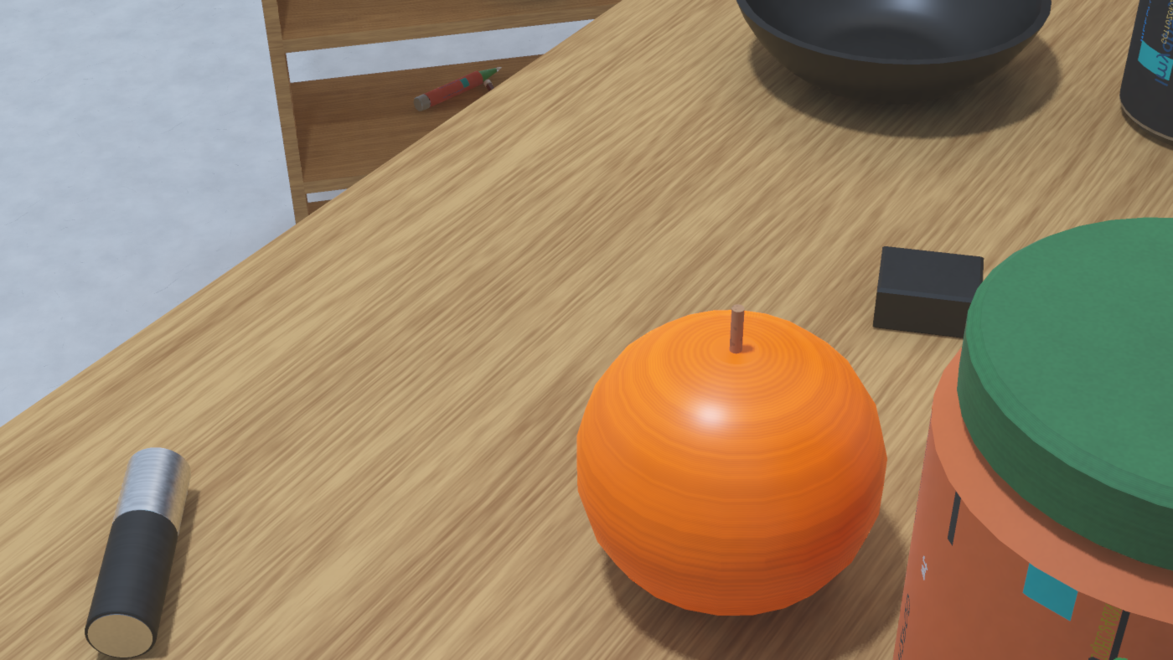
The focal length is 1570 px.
Q1. Does the block at (x=926, y=291) appear deeper in the image than the battery at (x=139, y=554)?
A1. yes

Q2. is point (x=578, y=532) behind point (x=1118, y=448) depth-wise
A2. yes

Q3. Depth order question: does point (x=1020, y=494) come after point (x=747, y=545) going away from the camera?
A3. no

Q4. How far does the camera sit from point (x=844, y=538), in m? Roughly is fine.
A4. 0.31 m

Q5. Is point (x=33, y=561) in excess of 0.2 m from the lens?
A5. yes

Q6. Give me the range from the camera to point (x=855, y=146). (Unit: m) Roughly is fine.
A6. 0.48 m

Q7. Could you work out the distance between the block at (x=926, y=291) and the battery at (x=139, y=554), in m? Roughly is fine.
A7. 0.20 m

